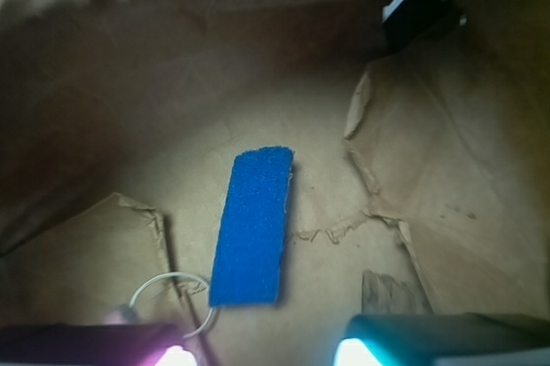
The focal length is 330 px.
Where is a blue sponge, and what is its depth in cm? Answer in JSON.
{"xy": [246, 270], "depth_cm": 13.9}
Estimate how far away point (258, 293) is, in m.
0.137
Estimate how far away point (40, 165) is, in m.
0.148
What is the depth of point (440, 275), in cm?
13.9
